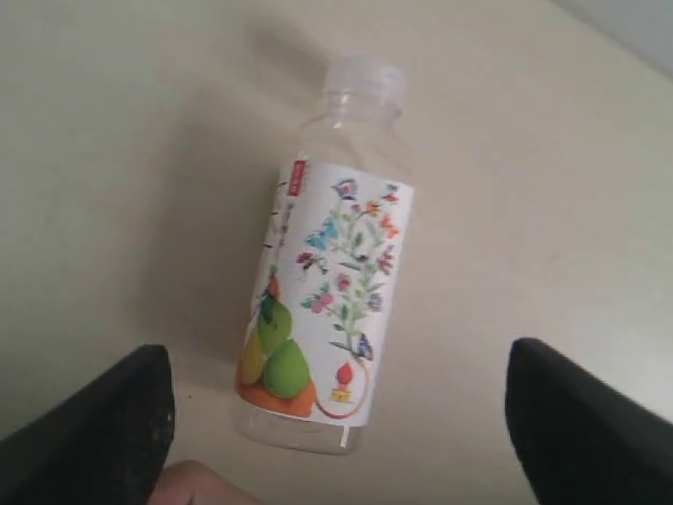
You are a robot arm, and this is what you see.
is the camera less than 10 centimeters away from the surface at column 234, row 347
No
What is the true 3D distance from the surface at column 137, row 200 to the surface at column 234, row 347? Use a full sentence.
Measured in 3D, the distance from the surface at column 137, row 200 to the surface at column 234, row 347 is 9.3 centimeters.
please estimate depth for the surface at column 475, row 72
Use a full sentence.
The image puts the surface at column 475, row 72 at a depth of 32.4 centimeters.
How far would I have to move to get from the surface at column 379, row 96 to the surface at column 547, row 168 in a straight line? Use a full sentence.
Going straight from the surface at column 379, row 96 to the surface at column 547, row 168 covers 13.2 centimeters.
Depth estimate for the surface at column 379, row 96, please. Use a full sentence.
The camera sees the surface at column 379, row 96 at a depth of 27.1 centimeters.
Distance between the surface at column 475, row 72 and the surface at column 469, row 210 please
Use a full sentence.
The surface at column 475, row 72 and the surface at column 469, row 210 are 8.5 centimeters apart.
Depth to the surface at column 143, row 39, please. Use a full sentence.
The distance from the camera to the surface at column 143, row 39 comes out to 27.6 centimeters.
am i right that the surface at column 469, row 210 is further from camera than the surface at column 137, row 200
Yes
